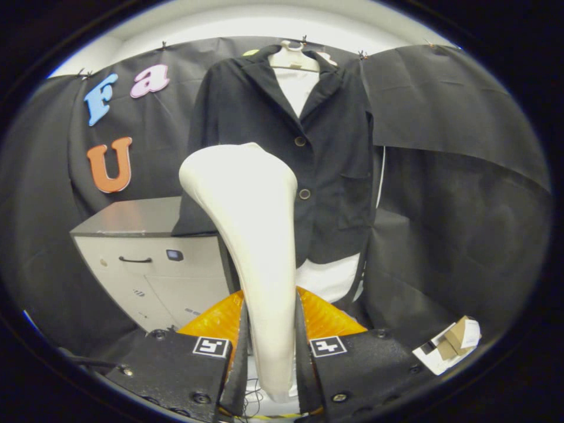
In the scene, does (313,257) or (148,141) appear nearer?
(313,257)

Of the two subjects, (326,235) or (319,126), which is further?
(326,235)

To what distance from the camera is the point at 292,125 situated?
0.340 meters

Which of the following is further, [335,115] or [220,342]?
[335,115]

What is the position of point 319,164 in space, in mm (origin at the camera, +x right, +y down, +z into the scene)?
(83, -117, 398)

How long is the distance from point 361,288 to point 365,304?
14.7cm

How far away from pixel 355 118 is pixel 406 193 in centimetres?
63.6

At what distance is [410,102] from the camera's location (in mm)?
555

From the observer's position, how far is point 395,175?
863mm

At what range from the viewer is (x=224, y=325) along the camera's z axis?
0.272 feet

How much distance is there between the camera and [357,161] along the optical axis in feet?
1.376

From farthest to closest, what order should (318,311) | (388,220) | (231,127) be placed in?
(388,220) → (231,127) → (318,311)

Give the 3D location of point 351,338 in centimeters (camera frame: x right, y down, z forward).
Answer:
(3.3, 6.7, 6.3)

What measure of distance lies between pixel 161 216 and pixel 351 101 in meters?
0.618

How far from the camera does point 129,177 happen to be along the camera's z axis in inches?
25.44

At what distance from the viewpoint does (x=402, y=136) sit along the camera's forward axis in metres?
0.680

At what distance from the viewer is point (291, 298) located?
115mm

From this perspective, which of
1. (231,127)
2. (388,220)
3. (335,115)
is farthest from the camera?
(388,220)

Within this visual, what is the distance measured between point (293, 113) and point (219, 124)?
15.4 cm

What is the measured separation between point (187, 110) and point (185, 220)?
2.029 feet

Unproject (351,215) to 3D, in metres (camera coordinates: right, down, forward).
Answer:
(0.171, 0.010, 0.447)

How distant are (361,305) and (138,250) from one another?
1.359m

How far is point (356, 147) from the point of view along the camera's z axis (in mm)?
410
